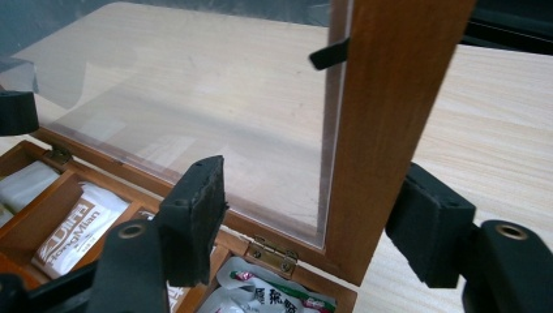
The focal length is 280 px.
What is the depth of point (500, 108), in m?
0.258
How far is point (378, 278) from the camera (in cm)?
17.7
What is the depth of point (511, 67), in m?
0.294
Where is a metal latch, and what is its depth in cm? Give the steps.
Pixel: (277, 257)
Edge pixels: (249, 244), (295, 267)
Apparent span = √((295 − 249)² + (267 − 244)²) = 51 px
Real span ≈ 2.5 cm
Distance from the camera = focal length × real span / apparent span = 280 × 2.5 / 51 = 13.7 cm
